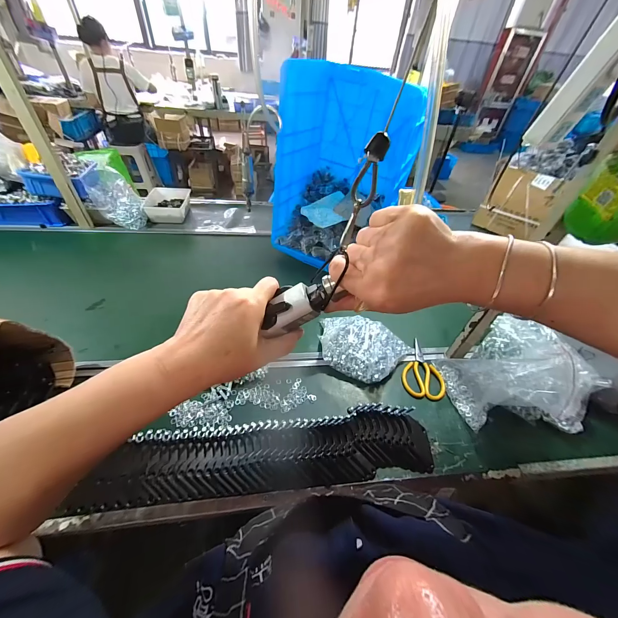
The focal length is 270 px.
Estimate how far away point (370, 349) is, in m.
0.677
